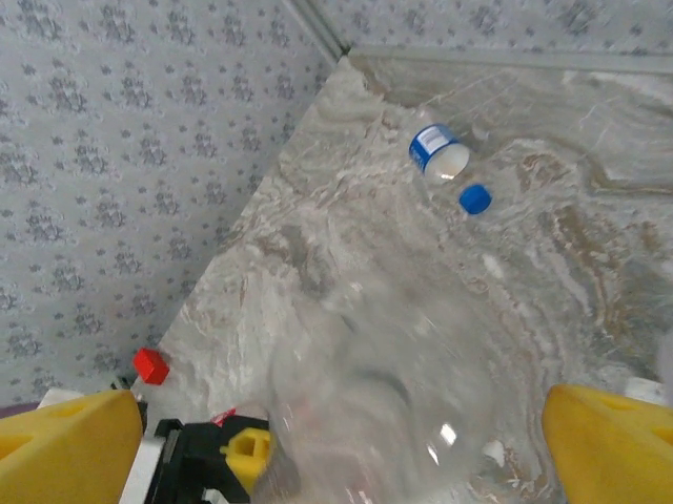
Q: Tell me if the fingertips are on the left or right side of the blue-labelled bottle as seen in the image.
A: left
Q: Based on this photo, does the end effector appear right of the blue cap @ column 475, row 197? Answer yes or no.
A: no
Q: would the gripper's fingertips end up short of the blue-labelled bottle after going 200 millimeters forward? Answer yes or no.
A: yes
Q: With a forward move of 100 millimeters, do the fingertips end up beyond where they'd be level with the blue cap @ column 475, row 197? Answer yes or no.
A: no
